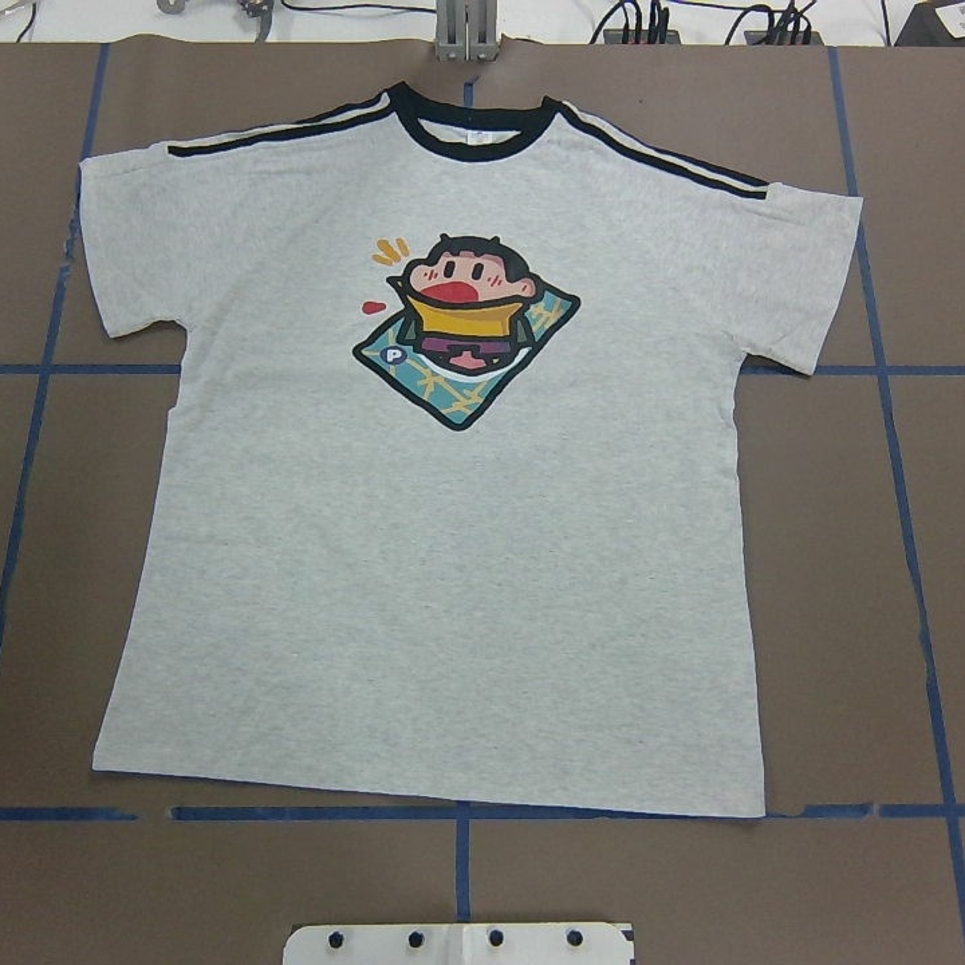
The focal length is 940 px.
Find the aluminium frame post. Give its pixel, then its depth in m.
(465, 28), 0.987 m
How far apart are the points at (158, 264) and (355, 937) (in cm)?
64.4
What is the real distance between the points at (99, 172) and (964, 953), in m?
1.057
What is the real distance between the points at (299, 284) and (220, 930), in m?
0.580
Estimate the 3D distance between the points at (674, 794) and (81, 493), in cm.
58.3
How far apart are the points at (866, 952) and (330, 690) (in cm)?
47.1
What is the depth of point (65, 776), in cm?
76.3
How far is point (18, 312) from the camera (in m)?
0.922
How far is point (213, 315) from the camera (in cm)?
90.7
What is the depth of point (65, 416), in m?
0.880
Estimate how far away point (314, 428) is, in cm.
87.5
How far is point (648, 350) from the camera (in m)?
0.904
